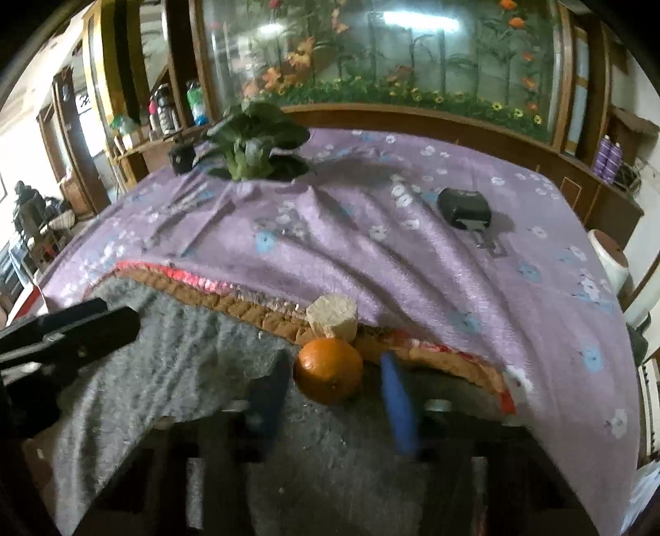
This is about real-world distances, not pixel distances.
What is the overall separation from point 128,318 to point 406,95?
4.016ft

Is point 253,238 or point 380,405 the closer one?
point 380,405

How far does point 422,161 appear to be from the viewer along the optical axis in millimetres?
344

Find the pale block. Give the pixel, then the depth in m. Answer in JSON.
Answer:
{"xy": [332, 316], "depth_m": 0.131}

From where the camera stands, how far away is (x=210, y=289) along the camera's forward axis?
0.174m

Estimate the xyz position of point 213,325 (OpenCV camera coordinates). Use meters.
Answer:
(-0.080, 0.021, 0.156)

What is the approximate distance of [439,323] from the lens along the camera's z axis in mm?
151

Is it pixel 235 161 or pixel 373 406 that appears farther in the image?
pixel 235 161

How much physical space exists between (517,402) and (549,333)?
6.8cm

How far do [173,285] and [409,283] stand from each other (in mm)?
185

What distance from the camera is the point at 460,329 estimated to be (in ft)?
0.482

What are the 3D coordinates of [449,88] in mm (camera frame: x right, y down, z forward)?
(515, -899, 757)

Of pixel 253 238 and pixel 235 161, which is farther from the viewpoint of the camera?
pixel 235 161

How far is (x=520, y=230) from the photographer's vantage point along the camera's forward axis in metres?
0.218

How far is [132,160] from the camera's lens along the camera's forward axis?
1.359 meters

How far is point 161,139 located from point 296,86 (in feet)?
2.901

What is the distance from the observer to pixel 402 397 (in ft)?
0.279

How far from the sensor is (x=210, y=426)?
65 mm
